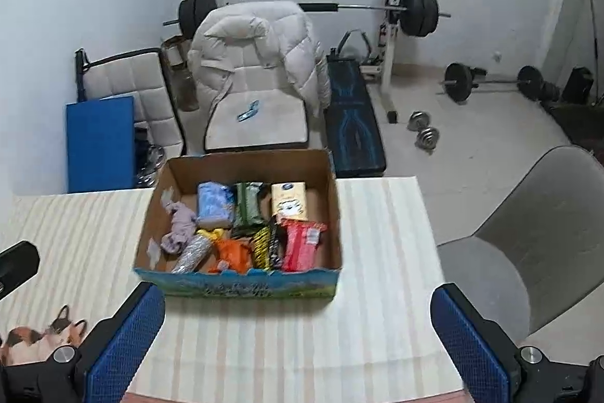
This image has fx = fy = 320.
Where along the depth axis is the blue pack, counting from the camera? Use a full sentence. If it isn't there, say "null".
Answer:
In camera coordinates, the blue pack has a depth of 0.608 meters.
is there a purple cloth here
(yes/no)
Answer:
yes
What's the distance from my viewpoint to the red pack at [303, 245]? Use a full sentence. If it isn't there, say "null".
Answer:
The camera sees the red pack at [303, 245] at a depth of 0.529 meters.
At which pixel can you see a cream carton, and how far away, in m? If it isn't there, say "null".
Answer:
[290, 200], 0.586 meters
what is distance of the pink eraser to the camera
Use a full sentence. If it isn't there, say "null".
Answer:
null
